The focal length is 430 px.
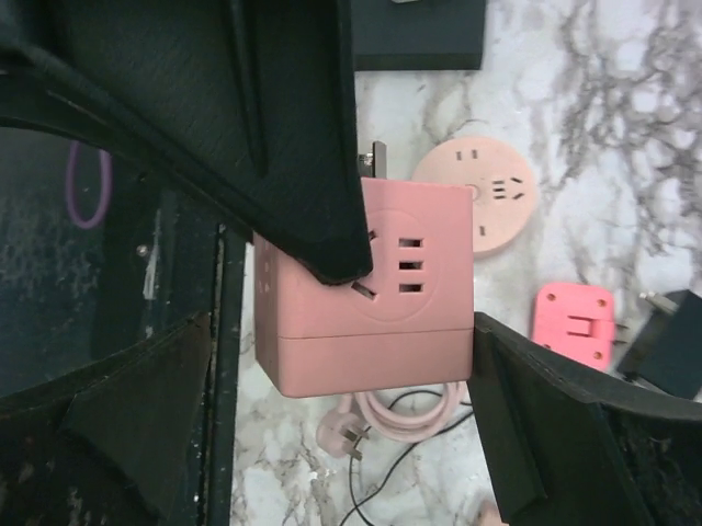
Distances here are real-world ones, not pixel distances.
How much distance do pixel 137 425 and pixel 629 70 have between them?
45.4 cm

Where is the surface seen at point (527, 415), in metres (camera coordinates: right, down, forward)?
(0.039, 0.034, 0.096)

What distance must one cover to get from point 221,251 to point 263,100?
1.144 ft

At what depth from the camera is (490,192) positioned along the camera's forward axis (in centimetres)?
34.9

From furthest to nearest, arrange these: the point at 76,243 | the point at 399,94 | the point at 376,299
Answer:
the point at 76,243 > the point at 399,94 > the point at 376,299

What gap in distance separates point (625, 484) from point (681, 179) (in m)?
0.38

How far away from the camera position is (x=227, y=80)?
0.09 meters

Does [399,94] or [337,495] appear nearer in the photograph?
[337,495]

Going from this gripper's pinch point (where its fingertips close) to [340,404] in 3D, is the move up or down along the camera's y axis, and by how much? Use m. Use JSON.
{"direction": "down", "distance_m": 0.092}

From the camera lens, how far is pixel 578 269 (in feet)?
1.16

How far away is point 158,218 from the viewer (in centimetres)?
43.1

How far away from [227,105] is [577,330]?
1.051ft

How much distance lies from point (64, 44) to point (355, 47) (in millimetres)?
371

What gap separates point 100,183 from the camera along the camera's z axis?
45.3 cm

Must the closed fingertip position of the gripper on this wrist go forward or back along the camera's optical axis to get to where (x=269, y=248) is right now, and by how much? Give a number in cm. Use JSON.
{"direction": "back", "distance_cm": 2.8}

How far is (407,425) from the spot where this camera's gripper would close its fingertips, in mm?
225

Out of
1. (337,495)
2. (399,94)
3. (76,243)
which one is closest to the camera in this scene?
(337,495)

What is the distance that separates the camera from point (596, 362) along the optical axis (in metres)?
0.32

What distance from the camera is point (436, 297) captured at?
121 millimetres

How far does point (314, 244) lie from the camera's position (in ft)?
0.33

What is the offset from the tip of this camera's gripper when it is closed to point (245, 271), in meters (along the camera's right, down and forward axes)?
(-0.098, -0.015, 0.261)

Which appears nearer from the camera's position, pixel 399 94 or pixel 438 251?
pixel 438 251

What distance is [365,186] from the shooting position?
0.377 feet

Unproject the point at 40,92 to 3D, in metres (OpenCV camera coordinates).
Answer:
(-0.058, -0.032, 0.078)

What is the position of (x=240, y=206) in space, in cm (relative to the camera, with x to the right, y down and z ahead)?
(-2.5, -1.3, 9.4)

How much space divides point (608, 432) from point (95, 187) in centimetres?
50.9

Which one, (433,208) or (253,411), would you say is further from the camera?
(253,411)
